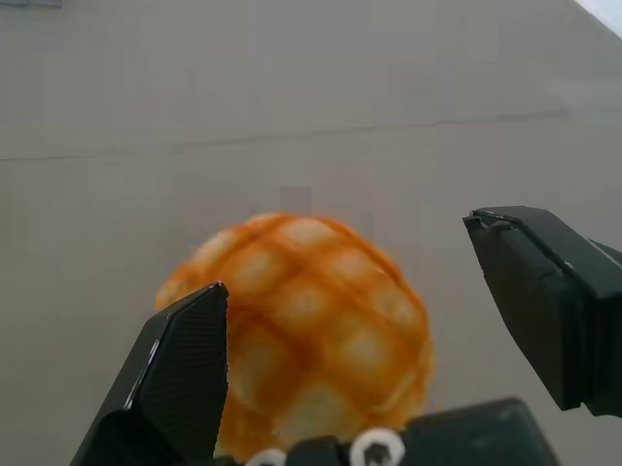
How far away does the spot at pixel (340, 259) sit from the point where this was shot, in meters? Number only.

0.110

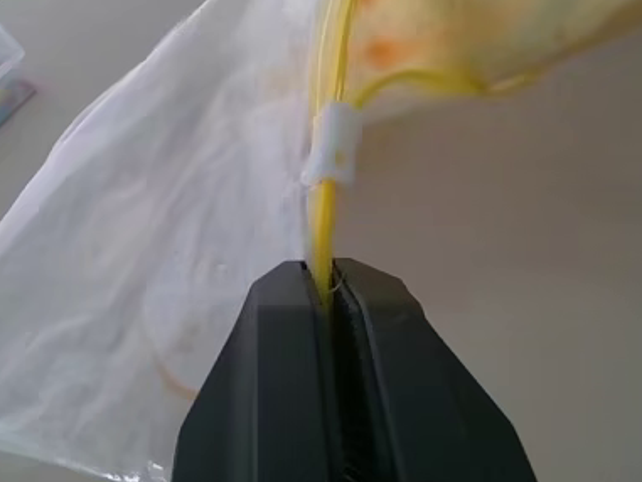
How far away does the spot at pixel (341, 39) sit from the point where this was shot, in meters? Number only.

0.108

